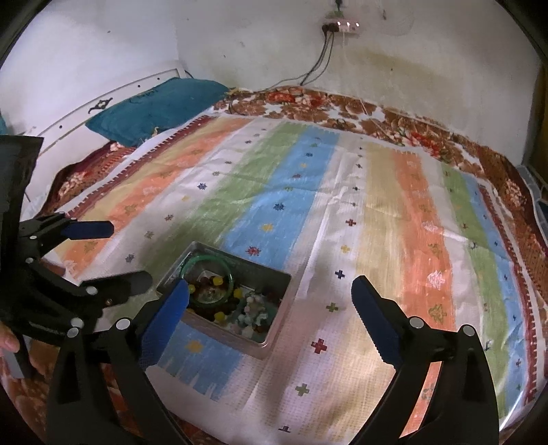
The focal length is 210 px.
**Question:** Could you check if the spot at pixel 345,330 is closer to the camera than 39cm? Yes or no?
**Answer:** yes

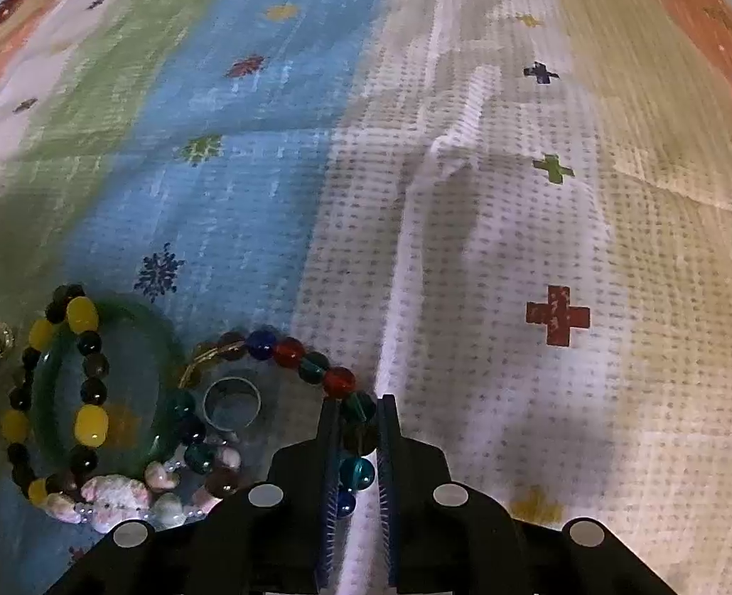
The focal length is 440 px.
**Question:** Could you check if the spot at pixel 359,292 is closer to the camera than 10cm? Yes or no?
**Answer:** no

